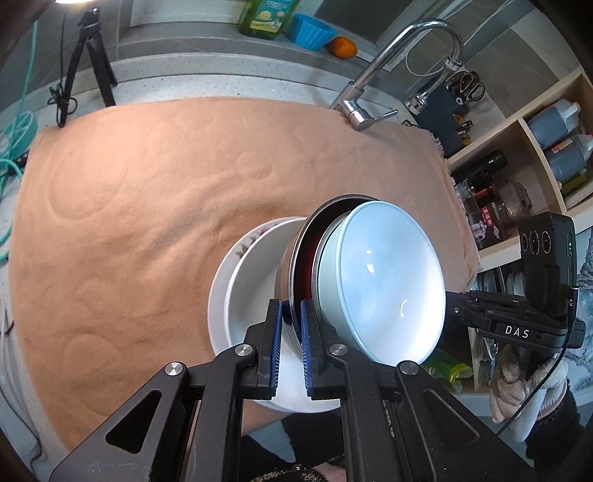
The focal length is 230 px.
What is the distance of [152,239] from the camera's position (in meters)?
0.19

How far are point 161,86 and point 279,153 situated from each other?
0.27 metres

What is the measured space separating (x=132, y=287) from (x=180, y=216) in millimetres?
85

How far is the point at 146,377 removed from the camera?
14.8 centimetres

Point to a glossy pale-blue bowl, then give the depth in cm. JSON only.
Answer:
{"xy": [385, 281], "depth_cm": 14.4}

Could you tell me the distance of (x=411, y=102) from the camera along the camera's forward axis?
393 millimetres

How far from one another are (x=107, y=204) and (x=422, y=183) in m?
0.56

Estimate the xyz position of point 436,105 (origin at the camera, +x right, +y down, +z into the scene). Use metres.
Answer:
(0.435, -0.424, 0.490)

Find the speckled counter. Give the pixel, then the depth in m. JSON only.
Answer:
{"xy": [208, 74], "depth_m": 0.332}

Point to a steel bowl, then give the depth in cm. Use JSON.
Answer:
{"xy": [302, 244], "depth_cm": 12.9}

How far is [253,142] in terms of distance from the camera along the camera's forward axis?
0.28 m

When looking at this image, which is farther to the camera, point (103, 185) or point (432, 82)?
point (432, 82)

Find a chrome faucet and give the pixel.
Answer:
(383,57)

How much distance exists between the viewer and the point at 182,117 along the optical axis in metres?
0.24

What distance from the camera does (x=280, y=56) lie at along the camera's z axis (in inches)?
13.87

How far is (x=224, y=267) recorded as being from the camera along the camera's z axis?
0.19m

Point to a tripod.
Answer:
[98,62]

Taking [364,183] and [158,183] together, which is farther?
[364,183]

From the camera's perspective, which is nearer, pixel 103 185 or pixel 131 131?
pixel 103 185

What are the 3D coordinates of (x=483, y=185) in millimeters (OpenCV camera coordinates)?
(623, -196, 527)

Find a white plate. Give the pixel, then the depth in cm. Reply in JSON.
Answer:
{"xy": [252, 281], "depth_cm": 17.7}

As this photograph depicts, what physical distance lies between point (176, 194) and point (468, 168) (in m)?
0.74

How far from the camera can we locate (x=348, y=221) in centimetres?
11.8
